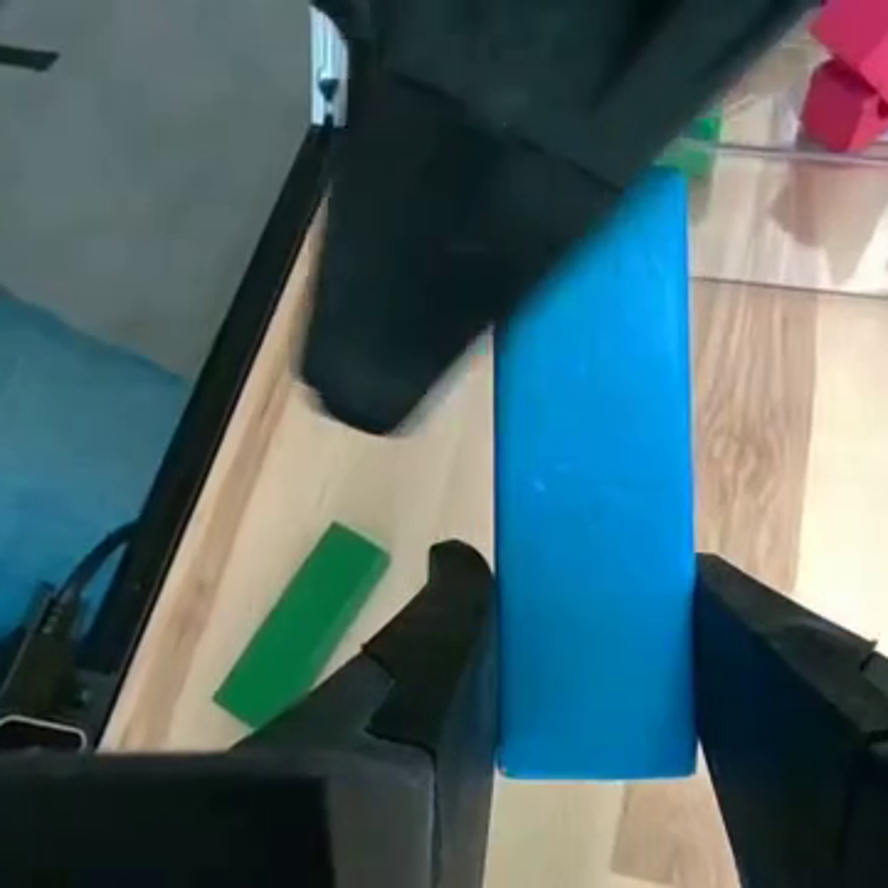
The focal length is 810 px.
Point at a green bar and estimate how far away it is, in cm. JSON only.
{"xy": [294, 642], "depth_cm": 27.9}
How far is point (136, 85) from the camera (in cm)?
162.1
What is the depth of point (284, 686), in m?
0.274
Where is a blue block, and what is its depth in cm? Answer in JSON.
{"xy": [595, 553], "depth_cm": 9.8}
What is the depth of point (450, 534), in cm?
30.4
